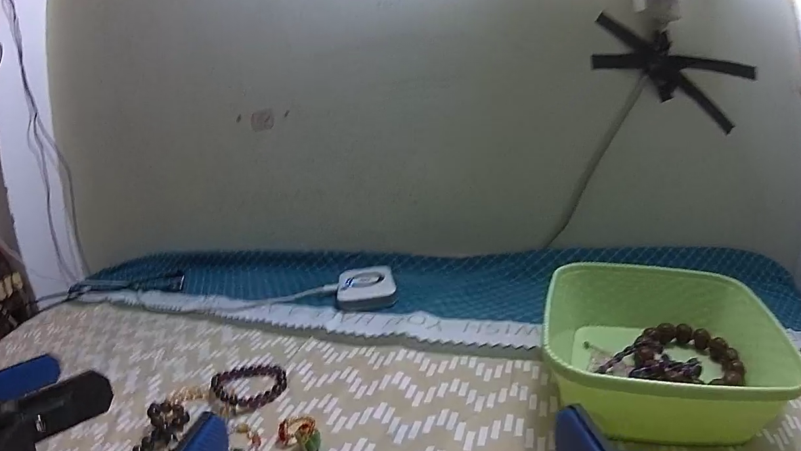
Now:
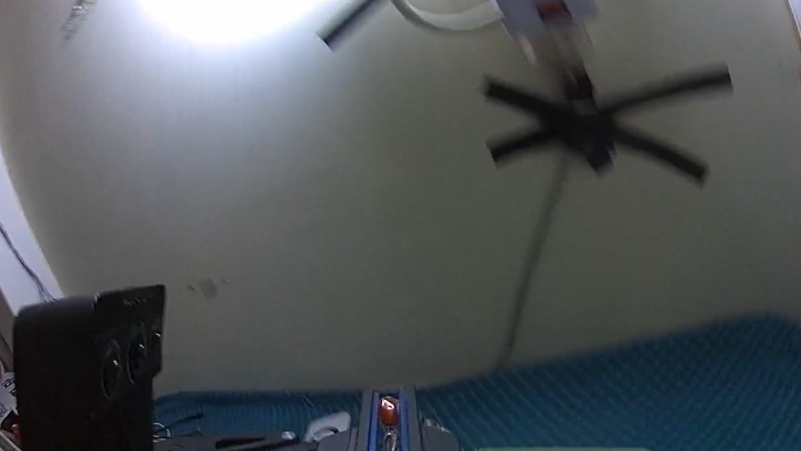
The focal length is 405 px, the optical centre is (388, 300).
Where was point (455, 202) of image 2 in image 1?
[554, 87]
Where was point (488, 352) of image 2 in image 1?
[541, 227]
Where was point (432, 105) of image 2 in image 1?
[557, 14]
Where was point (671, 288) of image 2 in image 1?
[695, 206]
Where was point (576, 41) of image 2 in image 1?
[671, 10]
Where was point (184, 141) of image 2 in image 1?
out of view
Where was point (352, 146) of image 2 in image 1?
[482, 20]
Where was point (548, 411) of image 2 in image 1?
hidden
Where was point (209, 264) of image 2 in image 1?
[277, 94]
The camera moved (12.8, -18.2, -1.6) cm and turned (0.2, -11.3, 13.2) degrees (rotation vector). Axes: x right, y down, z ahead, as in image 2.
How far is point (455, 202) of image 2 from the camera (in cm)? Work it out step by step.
Same point in image 1: (554, 87)
Lens distortion: too large to triangulate
Depth by eye ≈ 34.0 cm
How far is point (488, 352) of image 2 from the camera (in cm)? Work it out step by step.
Same point in image 1: (541, 227)
Lens distortion: too large to triangulate
Depth by eye ≈ 40.7 cm
